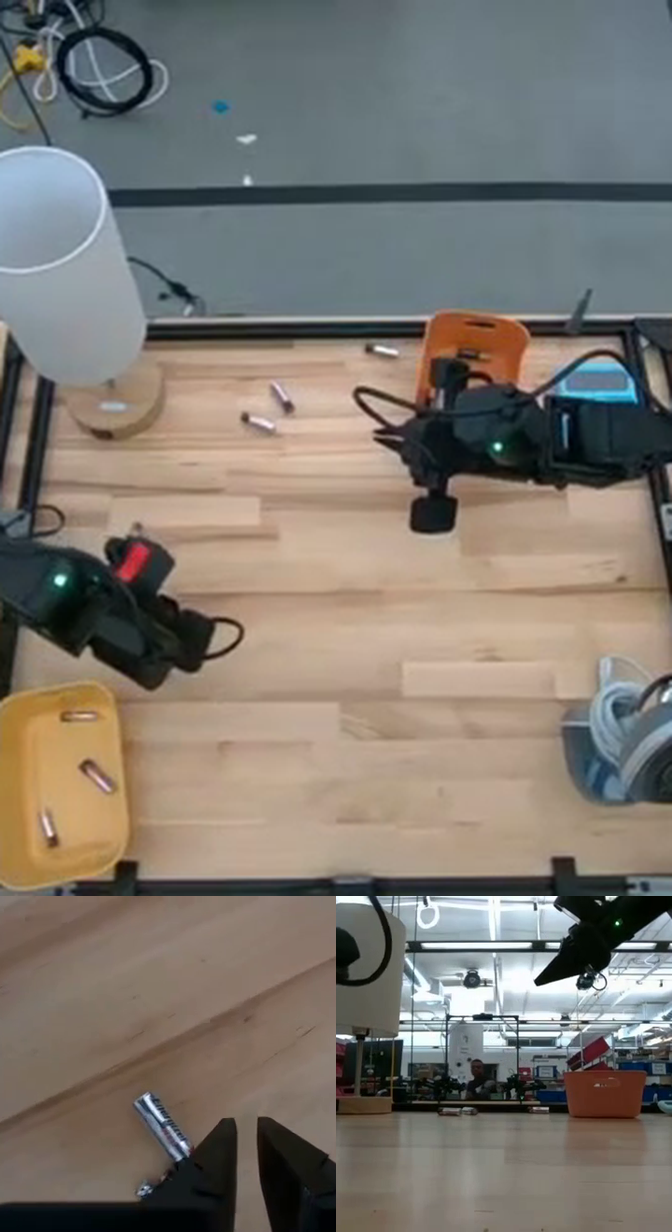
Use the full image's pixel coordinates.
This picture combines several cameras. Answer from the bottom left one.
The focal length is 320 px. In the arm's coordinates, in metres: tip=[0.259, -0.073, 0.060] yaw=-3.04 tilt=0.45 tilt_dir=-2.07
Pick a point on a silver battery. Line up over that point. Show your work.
Silver battery: pixel (163, 1126)
Going straight down, the gripper lands at: (200, 1115)
Gap right in the image ≈ -0.021 m
Gap up in the image ≈ -0.004 m
Image right, in the arm's axes = (cos(yaw), sin(yaw)) = (cos(-3.04), sin(-3.04)) = (-0.995, -0.101)
Image up, in the arm's axes = (-sin(yaw), cos(yaw)) = (0.101, -0.995)
Move = gap right × image right + gap up × image up = -0.021 × (-0.995, -0.101) + (-0.004) × (0.101, -0.995) = (0.020, 0.006) m
New position = tip + move = (0.259, -0.073) + (0.020, 0.006) = (0.279, -0.067) m
Distance to move = √(0.020² + 0.006²) = 0.021 m
Lined up already (within 0.02 m)? 0.021 ≥ 0.02, so no
